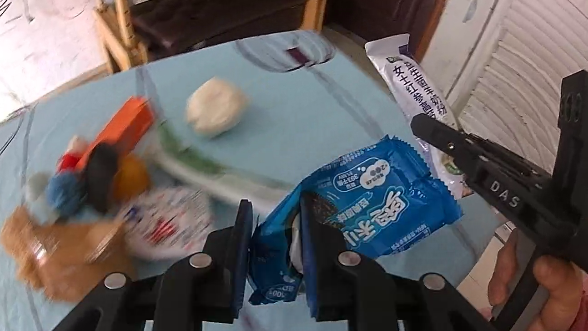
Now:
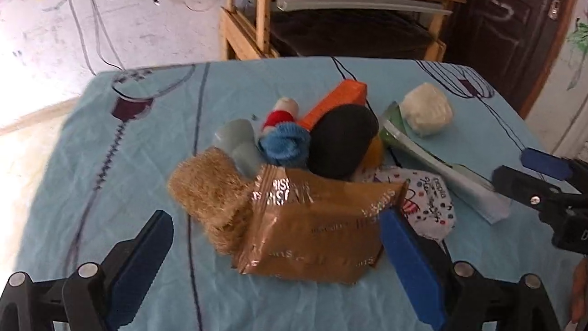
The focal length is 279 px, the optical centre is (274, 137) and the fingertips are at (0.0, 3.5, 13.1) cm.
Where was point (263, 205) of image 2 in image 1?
[36, 256]
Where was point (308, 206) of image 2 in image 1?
[50, 259]
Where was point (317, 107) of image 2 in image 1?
[95, 141]
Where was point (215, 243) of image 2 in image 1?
[28, 283]
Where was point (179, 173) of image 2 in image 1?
[3, 233]
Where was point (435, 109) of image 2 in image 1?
[215, 108]
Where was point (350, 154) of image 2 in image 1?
[101, 193]
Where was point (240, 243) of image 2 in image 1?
[41, 282]
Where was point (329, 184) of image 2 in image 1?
[75, 231]
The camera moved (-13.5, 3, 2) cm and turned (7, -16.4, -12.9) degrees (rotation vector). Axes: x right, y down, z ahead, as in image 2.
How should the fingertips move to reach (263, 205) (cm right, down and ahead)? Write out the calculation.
In image 1: (36, 256)
Lens distortion: too large to triangulate
Estimated depth ≈ 14.1 cm
Right of the camera = (x - centre x) · depth / focal length = (263 - 274) · 14.1 / 279 = -0.6 cm
Down from the camera = (y - centre y) · depth / focal length = (205 - 137) · 14.1 / 279 = 3.4 cm
Offset = (right, down, depth) - fingertips = (-0.6, 3.4, 14.1) - (0.0, 3.5, 13.1) = (-0.6, -0.1, 1.0) cm
Is that point where the fingertips would close? maybe
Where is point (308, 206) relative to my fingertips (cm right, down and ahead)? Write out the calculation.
In image 1: (50, 259)
Lens distortion: too large to triangulate
Estimated depth ≈ 13.8 cm
Right of the camera = (x - centre x) · depth / focal length = (308 - 274) · 13.8 / 279 = 1.7 cm
Down from the camera = (y - centre y) · depth / focal length = (206 - 137) · 13.8 / 279 = 3.4 cm
Offset = (right, down, depth) - fingertips = (1.7, 3.4, 13.8) - (0.0, 3.5, 13.1) = (1.7, -0.1, 0.7) cm
Is that point where the fingertips would close? maybe
